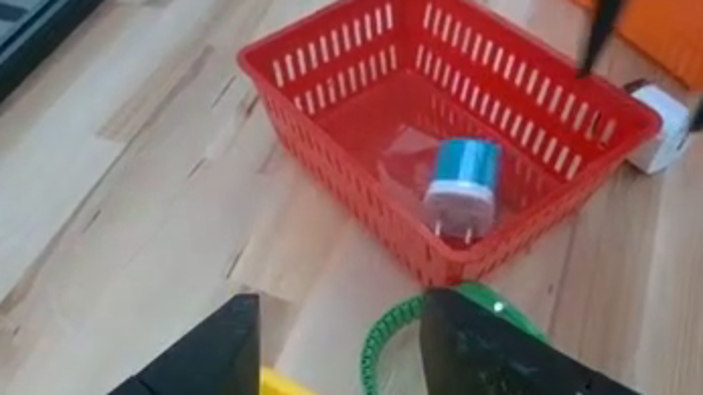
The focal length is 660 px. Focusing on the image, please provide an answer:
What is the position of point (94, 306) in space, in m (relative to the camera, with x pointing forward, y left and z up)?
(0.286, 0.116, -0.049)

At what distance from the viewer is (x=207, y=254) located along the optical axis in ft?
0.995

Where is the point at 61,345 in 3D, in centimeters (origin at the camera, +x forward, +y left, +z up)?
(27.4, 12.6, -6.4)

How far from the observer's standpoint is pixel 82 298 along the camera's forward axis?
289 millimetres

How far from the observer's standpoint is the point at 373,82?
14.40 inches

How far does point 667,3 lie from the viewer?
13.48 inches

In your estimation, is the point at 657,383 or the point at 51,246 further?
the point at 51,246

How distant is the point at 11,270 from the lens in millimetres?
299

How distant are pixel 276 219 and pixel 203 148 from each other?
0.212ft

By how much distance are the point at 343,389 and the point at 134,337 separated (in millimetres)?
93

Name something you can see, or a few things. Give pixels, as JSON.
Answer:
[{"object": "green ring", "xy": [389, 363]}]

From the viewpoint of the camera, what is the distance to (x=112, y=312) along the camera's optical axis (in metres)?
0.284

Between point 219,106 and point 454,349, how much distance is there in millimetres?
298

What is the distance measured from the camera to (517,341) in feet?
0.285

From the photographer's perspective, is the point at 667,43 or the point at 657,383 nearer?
the point at 657,383

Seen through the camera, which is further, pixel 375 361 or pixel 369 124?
pixel 369 124

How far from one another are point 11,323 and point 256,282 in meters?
0.112

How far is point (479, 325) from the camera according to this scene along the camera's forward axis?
92 millimetres
